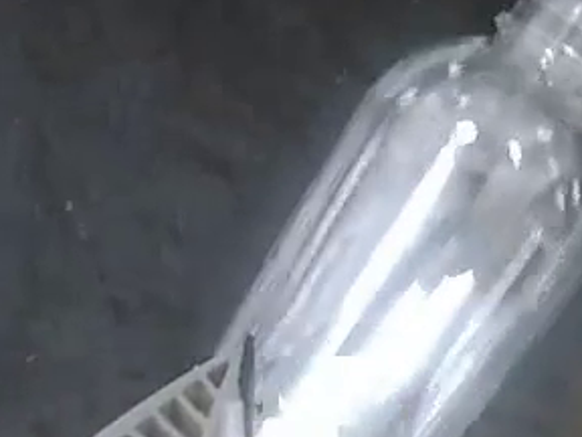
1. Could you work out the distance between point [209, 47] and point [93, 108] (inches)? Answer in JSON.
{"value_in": 1.1}
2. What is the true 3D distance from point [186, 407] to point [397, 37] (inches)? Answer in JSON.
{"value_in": 3.1}
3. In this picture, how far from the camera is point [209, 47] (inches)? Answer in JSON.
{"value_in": 6.7}
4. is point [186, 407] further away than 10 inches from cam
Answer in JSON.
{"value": false}
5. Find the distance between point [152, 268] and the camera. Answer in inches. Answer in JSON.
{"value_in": 7.4}
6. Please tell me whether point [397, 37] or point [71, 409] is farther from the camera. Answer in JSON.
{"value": "point [71, 409]"}
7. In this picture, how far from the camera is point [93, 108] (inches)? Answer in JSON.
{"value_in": 7.1}
